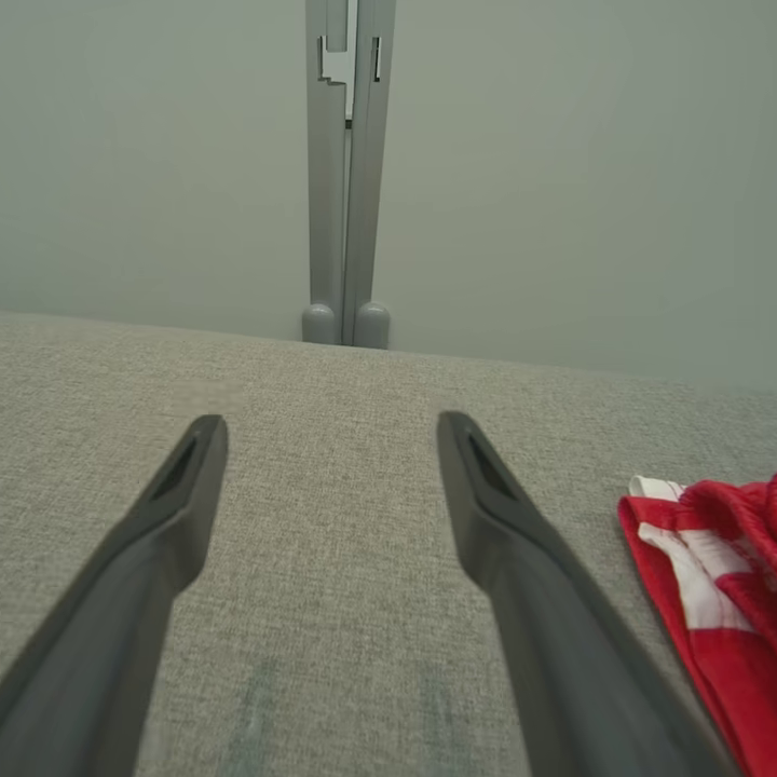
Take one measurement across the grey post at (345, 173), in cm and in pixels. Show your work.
Actual size: about 7.0 cm
Endpoints: (308, 173), (382, 174)
Size in the image = sqrt((382 - 308)^2 + (174 - 173)^2) = 74 px
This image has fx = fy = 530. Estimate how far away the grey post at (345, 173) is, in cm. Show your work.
Depth = focal length * actual size / size in the image = 530 * 7.0 / 74 = 50.1 cm
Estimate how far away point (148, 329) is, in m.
0.33
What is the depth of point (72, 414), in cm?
24.0
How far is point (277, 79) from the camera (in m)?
0.46
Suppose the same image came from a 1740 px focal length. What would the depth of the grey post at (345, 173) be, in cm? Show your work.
Depth = focal length * actual size / size in the image = 1740 * 7.0 / 74 = 164.6 cm
